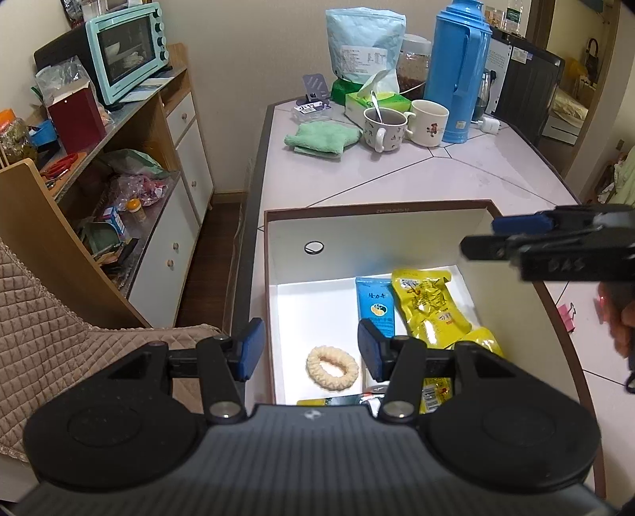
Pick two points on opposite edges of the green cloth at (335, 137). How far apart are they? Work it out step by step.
True span ≈ 12.1 cm
Opposite edges: (296, 130), (357, 142)
Apparent span = √((357 − 296)² + (142 − 130)²) = 62 px
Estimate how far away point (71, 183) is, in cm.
44.8
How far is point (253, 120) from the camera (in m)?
1.206
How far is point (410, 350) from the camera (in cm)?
8.9
